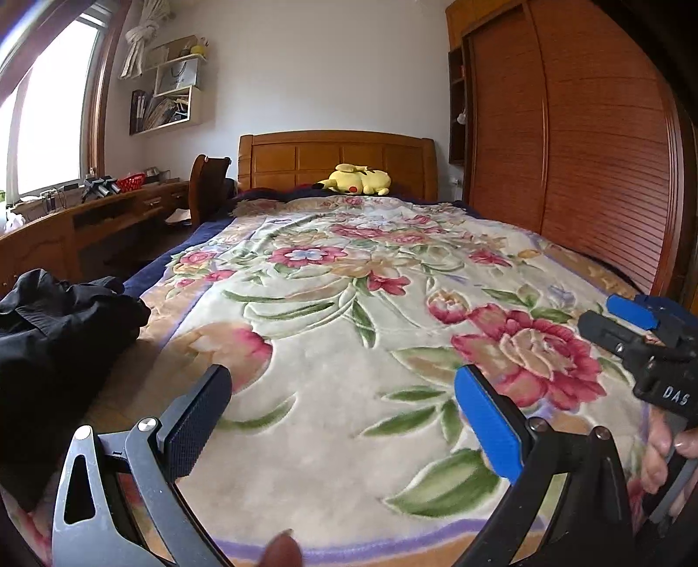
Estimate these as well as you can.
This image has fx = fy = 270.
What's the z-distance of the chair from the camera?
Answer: approx. 109.0 cm
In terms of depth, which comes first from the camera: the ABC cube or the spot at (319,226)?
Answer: not visible
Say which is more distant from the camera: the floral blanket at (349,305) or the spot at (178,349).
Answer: the floral blanket at (349,305)
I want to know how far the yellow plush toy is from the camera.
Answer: approx. 148.7 cm
